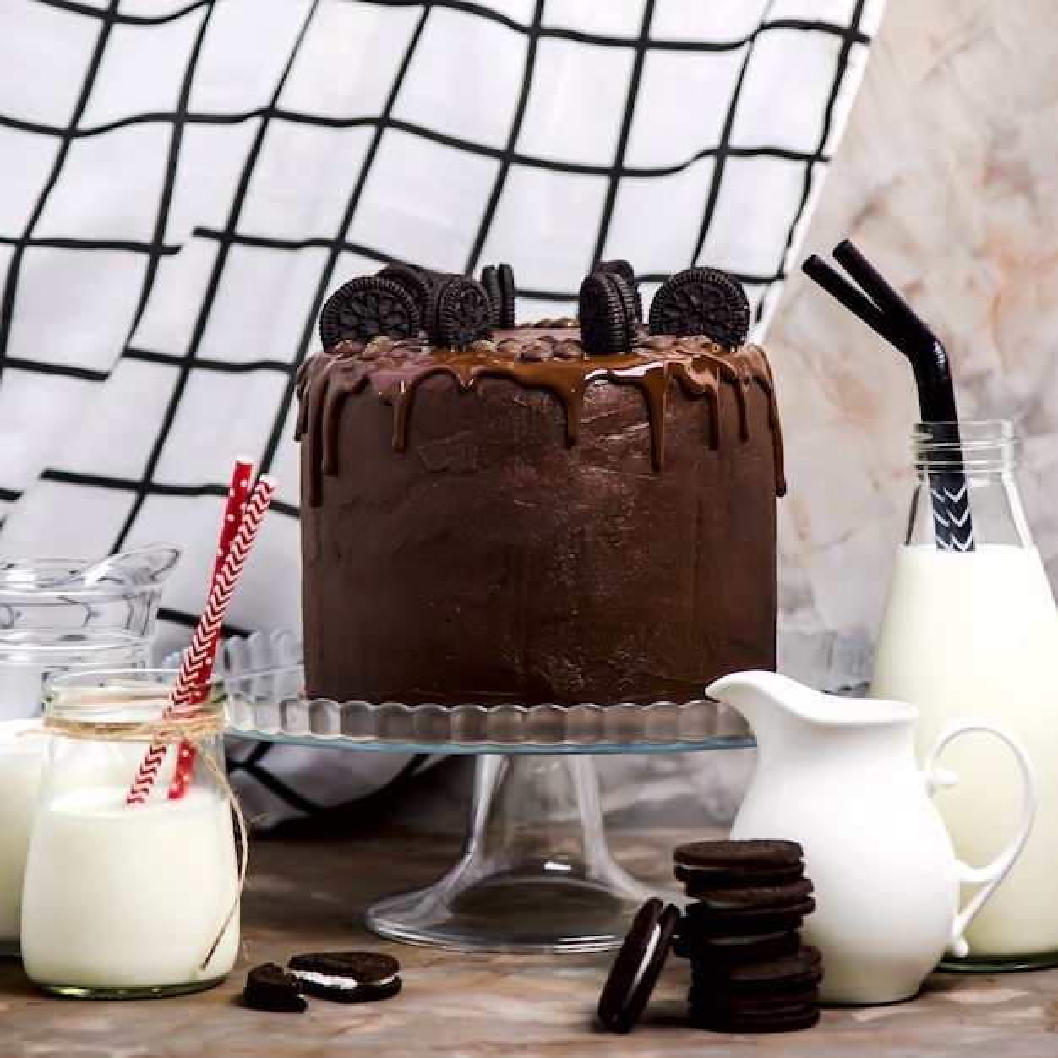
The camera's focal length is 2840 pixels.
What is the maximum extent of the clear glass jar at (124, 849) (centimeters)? Roughly 12 centimeters
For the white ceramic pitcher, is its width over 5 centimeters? Yes
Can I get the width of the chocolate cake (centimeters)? Roughly 20 centimeters
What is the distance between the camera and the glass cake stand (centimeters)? Roughly 127 centimeters
